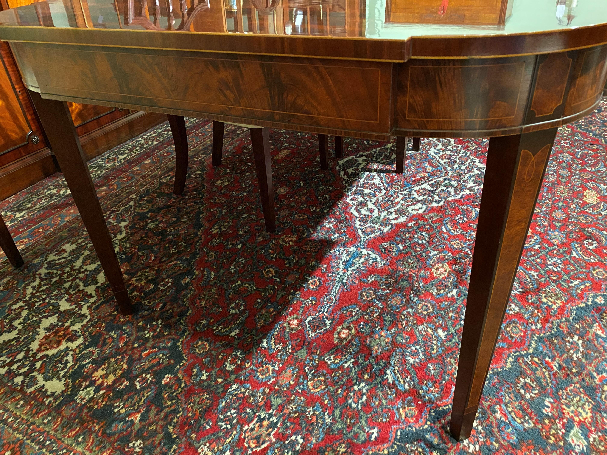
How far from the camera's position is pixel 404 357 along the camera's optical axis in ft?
4.35

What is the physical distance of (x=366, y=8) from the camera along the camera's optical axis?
92 centimetres

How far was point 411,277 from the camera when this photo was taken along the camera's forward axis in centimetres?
164

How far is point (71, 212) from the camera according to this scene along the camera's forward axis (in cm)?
217

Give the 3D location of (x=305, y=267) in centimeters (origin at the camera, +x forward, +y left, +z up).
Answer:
(172, -1, -16)

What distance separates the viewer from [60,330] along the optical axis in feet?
4.91

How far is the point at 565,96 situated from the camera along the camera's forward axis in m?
0.70

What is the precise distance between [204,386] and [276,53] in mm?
977

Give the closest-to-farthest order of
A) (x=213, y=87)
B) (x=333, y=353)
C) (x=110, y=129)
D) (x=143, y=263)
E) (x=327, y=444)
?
(x=213, y=87) < (x=327, y=444) < (x=333, y=353) < (x=143, y=263) < (x=110, y=129)

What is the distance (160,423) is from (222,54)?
0.98 m

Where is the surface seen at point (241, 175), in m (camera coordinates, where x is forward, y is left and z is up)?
(2.41, 0.35, 0.30)

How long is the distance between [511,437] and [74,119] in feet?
8.85

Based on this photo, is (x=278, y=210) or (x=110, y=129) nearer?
(x=278, y=210)

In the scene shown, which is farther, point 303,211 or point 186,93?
point 303,211

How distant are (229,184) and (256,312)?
994 mm

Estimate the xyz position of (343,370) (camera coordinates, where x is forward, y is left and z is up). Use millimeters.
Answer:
(1298, -121, -440)

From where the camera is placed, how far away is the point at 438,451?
1078 mm

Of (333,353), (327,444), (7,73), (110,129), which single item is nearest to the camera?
(327,444)

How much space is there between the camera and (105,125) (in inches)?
111

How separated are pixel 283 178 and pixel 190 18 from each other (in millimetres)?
1382

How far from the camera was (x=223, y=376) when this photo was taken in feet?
4.27

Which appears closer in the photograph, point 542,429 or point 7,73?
point 542,429

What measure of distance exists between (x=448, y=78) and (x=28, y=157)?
97.9 inches
